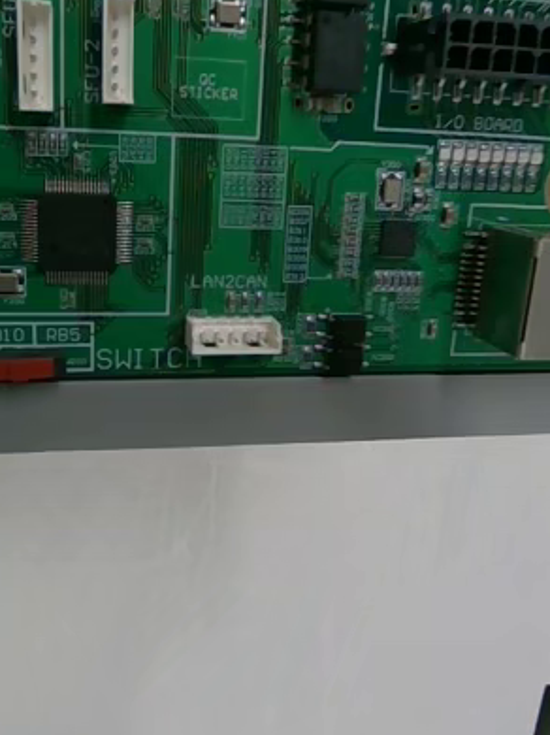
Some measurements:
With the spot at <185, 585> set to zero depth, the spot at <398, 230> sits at -165 mm.
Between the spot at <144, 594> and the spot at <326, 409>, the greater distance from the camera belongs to the spot at <144, 594>.
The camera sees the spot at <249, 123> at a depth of 94 mm.
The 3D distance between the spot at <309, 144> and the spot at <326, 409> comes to 38 mm.
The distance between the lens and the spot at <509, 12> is 98 mm.
